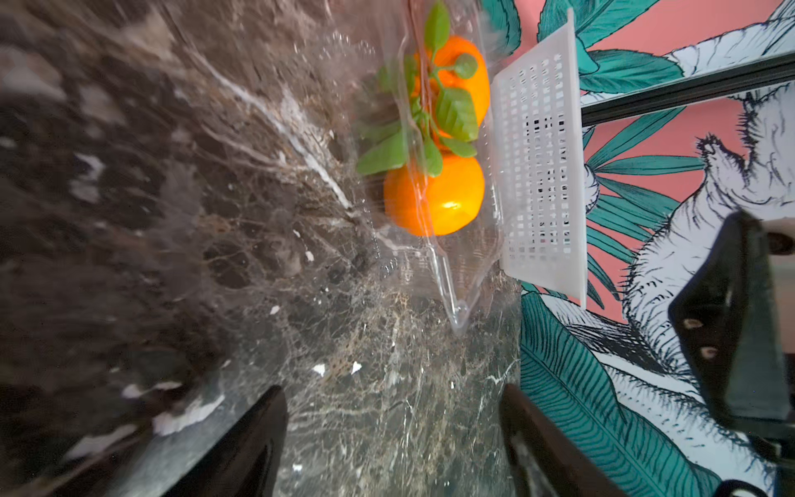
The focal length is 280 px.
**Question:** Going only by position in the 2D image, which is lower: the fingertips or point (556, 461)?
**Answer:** Point (556, 461).

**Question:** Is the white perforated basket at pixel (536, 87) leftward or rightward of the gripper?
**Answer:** Right.

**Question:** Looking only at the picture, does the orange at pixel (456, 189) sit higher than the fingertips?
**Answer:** Yes.

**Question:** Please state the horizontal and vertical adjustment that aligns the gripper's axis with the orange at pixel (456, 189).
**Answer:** 37 millimeters right, 43 millimeters up.

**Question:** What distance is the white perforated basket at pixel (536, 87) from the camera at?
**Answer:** 353 millimeters.

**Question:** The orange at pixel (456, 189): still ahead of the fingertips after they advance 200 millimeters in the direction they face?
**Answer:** No.

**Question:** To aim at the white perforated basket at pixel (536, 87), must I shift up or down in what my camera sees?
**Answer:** Up.

